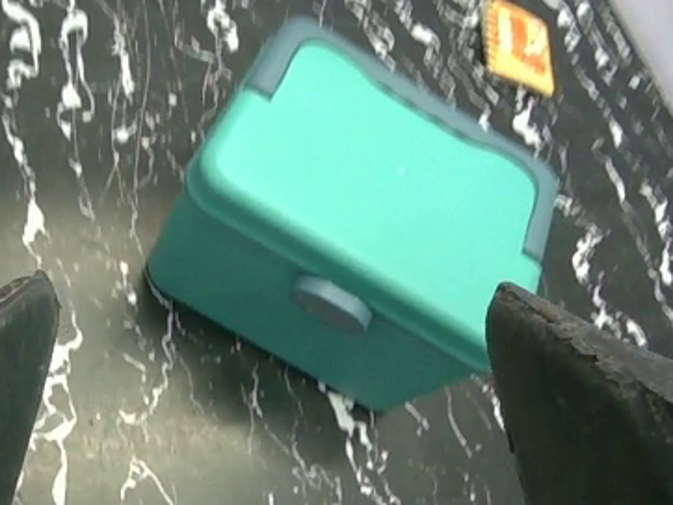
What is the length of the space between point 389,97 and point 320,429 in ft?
0.751

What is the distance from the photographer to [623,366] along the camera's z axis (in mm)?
99

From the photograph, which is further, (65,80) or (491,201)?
(65,80)

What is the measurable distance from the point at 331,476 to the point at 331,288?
163 millimetres

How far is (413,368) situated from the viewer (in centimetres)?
45.2

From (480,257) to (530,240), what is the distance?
0.043 meters

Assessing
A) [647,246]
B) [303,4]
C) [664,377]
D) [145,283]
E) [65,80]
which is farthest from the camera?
[647,246]

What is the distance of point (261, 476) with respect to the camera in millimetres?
477

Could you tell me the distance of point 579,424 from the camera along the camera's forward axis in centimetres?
10.8

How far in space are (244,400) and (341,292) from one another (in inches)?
5.38

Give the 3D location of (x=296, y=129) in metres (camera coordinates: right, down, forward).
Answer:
(-0.023, -0.070, 0.408)

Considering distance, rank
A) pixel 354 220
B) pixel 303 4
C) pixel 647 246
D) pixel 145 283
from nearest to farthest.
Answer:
pixel 354 220 → pixel 145 283 → pixel 303 4 → pixel 647 246

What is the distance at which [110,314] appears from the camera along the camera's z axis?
0.476 metres

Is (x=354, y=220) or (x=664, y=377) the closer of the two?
(x=664, y=377)

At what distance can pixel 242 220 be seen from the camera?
1.258ft

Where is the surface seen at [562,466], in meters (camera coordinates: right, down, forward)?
(0.034, 0.032, 0.115)

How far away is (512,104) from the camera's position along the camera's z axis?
744 millimetres

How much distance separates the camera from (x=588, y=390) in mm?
105

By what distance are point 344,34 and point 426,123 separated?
26.5cm

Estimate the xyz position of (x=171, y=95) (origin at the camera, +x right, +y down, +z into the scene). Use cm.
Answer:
(-13.2, -12.6, 57.0)

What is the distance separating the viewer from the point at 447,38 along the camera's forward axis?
74.6 cm

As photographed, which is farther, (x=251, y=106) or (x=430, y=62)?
(x=430, y=62)

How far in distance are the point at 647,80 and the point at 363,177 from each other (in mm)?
591
